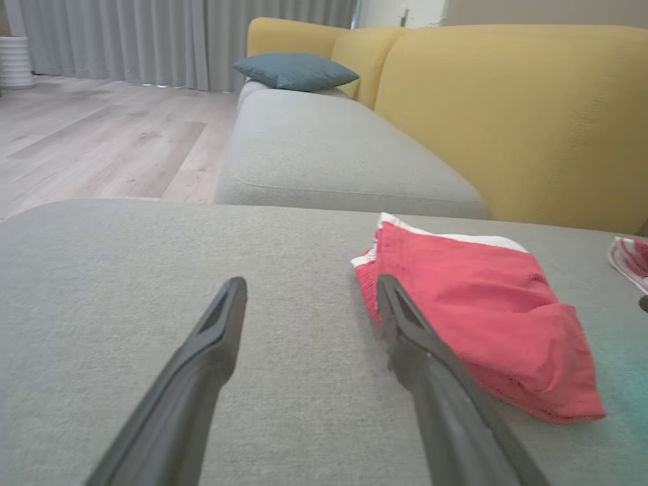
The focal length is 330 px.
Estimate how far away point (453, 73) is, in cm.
90.8
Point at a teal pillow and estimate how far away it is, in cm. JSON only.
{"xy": [292, 69], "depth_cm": 152.4}
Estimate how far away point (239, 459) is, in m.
0.172
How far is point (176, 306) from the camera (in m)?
0.254
